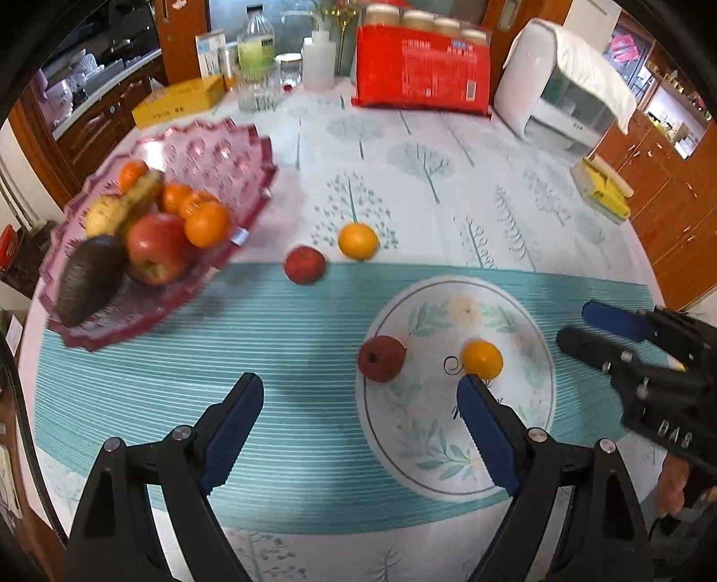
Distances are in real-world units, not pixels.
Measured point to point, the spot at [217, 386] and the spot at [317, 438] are 0.088 m apart.
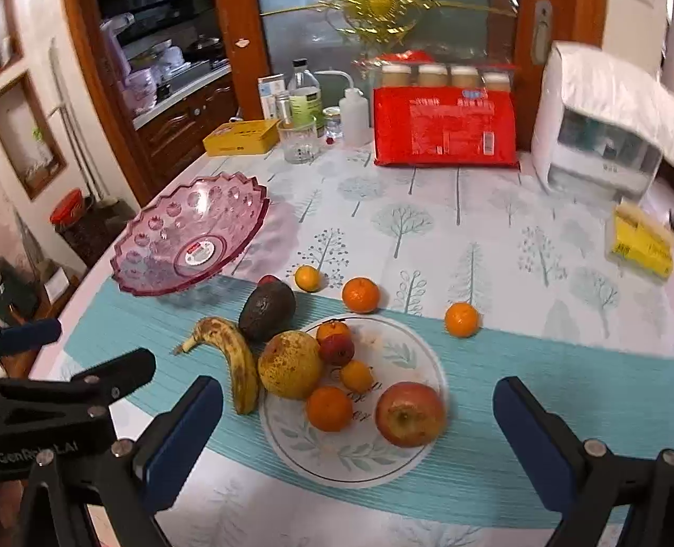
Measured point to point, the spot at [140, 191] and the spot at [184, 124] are 0.460 m apart.
